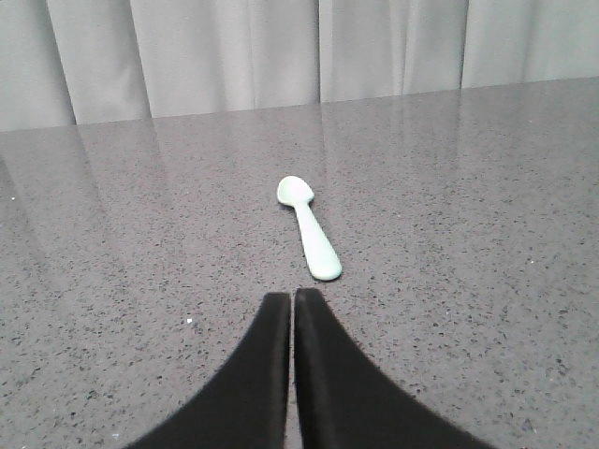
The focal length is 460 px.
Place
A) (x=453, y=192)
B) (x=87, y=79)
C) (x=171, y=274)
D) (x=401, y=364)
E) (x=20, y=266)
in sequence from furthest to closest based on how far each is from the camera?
(x=87, y=79)
(x=453, y=192)
(x=20, y=266)
(x=171, y=274)
(x=401, y=364)

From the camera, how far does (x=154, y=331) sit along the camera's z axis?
11.09 inches

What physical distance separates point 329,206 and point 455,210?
105mm

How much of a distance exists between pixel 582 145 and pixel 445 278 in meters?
0.298

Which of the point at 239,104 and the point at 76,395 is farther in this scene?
the point at 239,104

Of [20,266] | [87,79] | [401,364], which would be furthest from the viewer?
[87,79]

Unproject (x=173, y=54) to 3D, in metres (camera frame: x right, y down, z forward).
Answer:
(-0.175, -0.231, 0.716)

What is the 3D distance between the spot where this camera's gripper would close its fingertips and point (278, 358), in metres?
0.036

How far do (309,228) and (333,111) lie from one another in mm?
373

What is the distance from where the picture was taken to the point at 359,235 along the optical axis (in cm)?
36.2

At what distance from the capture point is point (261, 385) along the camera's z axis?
7.6cm

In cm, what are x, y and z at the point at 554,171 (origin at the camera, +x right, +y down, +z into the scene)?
(24.9, -3.2, 43.9)

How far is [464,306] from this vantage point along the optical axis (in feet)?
0.914

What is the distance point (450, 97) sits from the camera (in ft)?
2.340

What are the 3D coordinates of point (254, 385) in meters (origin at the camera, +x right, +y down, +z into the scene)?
(-0.005, 0.029, 0.076)

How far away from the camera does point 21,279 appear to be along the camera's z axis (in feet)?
1.144

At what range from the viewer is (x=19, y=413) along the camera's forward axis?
9.23 inches

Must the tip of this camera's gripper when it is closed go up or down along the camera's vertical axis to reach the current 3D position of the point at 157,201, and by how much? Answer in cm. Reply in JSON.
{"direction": "up", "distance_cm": 3.4}

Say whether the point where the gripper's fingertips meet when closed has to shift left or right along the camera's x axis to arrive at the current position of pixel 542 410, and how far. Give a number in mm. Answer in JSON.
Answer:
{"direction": "right", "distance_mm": 114}

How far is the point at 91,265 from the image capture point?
0.357 metres

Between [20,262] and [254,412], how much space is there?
1.205 ft

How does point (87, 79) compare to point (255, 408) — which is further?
point (87, 79)

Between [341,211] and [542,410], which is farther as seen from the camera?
[341,211]

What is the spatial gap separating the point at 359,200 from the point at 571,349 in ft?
0.689

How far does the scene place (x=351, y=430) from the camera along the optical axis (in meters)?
0.062

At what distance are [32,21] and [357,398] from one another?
78.5 centimetres

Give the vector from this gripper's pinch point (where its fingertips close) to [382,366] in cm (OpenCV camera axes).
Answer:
(4.8, 5.3, 12.2)
